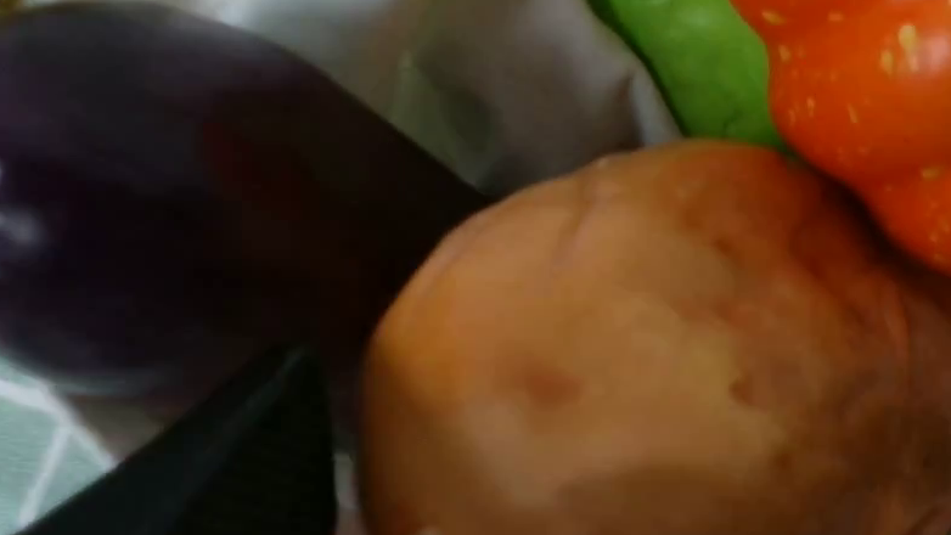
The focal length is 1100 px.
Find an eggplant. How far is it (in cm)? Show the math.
Position in the image: (173, 212)
Endpoints: (26, 371), (276, 46)
Apparent span = √((276 − 26)² + (371 − 46)²) = 410 px
Real span ≈ 4.4 cm
Distance = focal length × real span ÷ apparent span = 1100 × 4.4 ÷ 410 = 11.8 cm
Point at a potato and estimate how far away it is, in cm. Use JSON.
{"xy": [670, 378], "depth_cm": 9.8}
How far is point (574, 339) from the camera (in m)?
0.100
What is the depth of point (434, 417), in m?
0.100
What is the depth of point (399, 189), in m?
0.136
